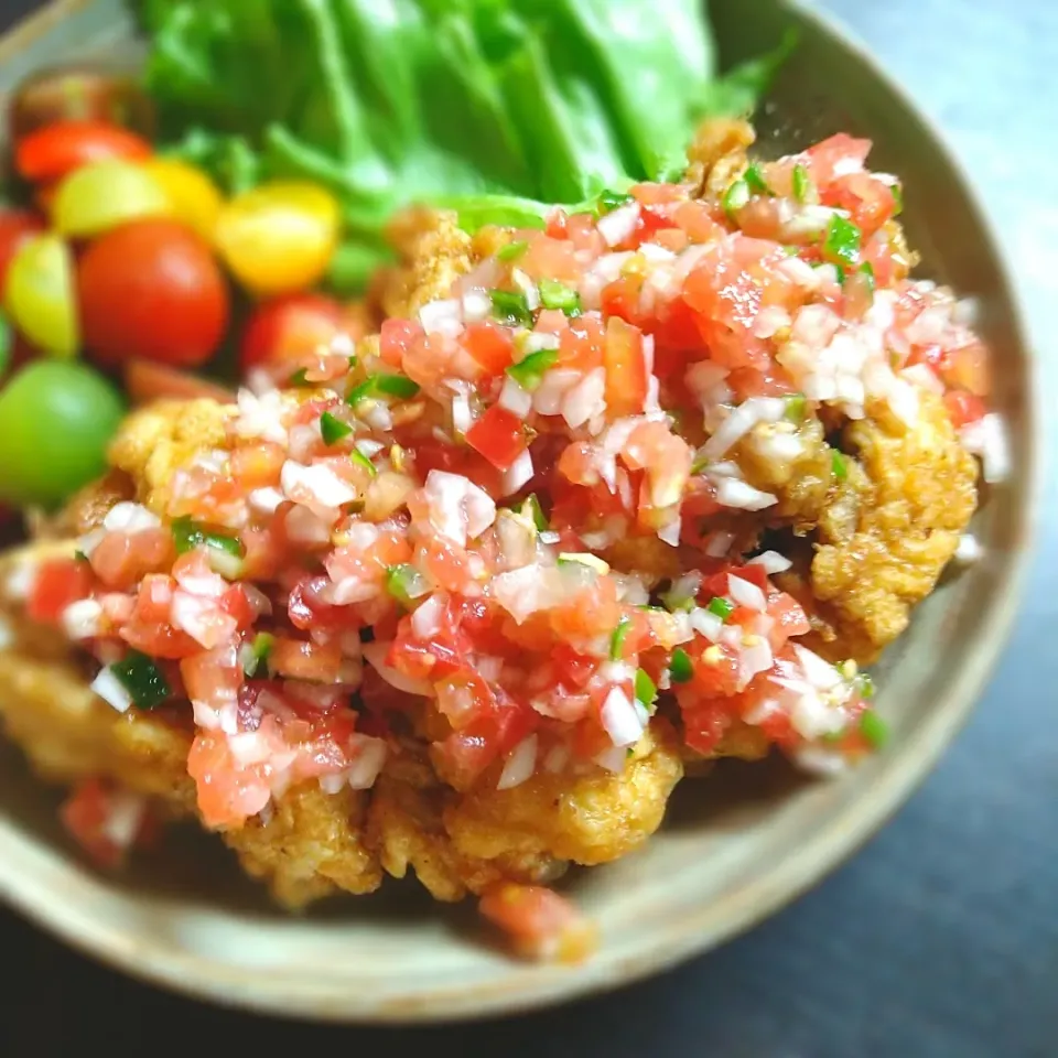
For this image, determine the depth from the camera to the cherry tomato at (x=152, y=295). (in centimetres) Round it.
Close to 30 centimeters.
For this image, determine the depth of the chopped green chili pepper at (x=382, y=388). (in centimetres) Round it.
22 centimeters, roughly.
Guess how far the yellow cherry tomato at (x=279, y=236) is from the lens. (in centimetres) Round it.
Estimated at 31 centimeters.
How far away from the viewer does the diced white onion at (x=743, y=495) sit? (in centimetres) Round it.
It's 21 centimeters away.
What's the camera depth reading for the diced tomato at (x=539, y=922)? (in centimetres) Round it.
The camera is 23 centimeters from the diced tomato at (x=539, y=922).
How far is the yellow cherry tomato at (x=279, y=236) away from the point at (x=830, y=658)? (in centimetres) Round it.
The distance is about 14 centimeters.
